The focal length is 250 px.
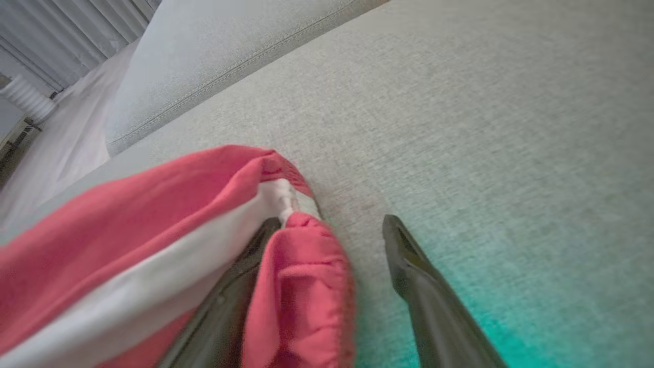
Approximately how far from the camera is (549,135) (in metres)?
0.10

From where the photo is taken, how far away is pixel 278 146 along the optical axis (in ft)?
0.51

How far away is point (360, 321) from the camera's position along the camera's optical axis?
90 mm

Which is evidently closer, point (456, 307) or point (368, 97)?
point (456, 307)

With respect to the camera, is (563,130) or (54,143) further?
(54,143)

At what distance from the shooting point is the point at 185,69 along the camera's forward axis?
402 mm

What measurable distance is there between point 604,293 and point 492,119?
80 millimetres

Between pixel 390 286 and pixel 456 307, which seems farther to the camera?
pixel 390 286

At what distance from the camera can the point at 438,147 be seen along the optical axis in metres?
0.12

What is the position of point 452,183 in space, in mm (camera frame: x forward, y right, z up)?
(106, 53, 9)

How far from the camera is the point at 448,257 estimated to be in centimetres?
9.2

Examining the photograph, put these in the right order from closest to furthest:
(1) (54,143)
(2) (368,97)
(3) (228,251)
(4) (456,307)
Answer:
(4) (456,307) < (3) (228,251) < (2) (368,97) < (1) (54,143)

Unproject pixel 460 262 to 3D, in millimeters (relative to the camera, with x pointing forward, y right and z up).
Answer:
(90, 48, -21)

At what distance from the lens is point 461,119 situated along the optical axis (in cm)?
12.2

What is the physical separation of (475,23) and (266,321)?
212mm

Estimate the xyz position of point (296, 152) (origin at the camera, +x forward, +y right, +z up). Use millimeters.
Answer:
(147, -18, 31)

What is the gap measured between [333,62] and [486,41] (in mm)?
103

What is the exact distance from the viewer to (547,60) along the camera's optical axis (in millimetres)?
125

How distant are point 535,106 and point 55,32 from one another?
401.1 centimetres

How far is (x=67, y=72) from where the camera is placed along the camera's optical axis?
2617mm

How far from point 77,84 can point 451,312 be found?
387.7 centimetres

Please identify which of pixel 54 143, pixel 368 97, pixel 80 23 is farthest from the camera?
pixel 80 23

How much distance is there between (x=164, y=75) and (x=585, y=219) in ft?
1.76
